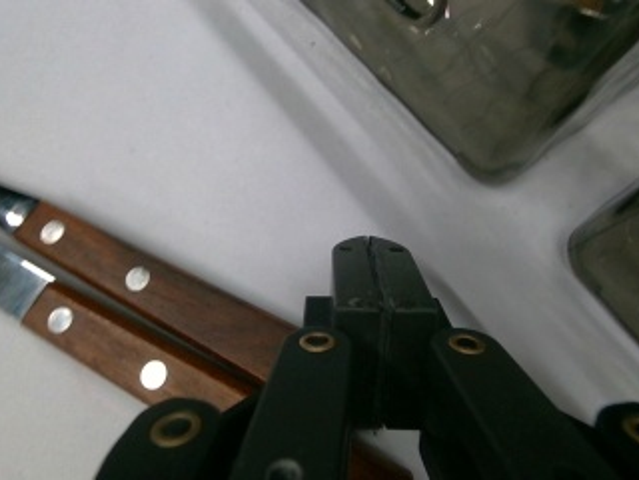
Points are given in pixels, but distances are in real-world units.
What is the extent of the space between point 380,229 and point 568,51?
0.190 feet

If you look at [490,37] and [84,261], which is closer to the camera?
[490,37]

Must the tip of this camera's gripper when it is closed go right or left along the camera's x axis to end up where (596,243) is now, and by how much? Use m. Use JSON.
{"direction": "right", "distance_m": 0.054}

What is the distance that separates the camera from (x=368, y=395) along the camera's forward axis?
3.05 inches

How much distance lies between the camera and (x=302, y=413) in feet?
0.180

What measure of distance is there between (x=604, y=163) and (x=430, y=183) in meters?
0.050

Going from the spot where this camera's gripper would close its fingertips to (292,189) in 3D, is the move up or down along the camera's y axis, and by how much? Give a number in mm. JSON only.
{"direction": "up", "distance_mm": 23}

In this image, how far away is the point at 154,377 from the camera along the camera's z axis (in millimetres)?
93

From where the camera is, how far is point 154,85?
13.4 centimetres

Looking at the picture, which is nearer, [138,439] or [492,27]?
[138,439]

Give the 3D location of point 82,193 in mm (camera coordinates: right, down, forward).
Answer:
(-67, -13, 123)

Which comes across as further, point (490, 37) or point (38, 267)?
point (38, 267)

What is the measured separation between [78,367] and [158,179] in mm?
53

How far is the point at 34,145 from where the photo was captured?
12.9cm

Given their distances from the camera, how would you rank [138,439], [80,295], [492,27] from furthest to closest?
1. [80,295]
2. [492,27]
3. [138,439]

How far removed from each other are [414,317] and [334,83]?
85 mm

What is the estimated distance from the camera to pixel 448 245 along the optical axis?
0.380 ft

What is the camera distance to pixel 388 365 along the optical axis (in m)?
0.076

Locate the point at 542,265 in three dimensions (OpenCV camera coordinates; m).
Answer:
(0.059, 0.007, 0.113)

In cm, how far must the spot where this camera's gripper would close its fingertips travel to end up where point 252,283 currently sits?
2.7

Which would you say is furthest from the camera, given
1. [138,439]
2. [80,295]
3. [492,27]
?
[80,295]

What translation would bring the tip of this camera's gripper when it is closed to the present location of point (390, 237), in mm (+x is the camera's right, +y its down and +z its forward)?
(9, -9, 4)

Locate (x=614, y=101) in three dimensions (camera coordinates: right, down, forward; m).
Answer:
(0.088, -0.041, 0.128)

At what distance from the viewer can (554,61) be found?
0.080 m

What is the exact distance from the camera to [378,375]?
7.7 centimetres

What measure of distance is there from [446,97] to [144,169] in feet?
0.279
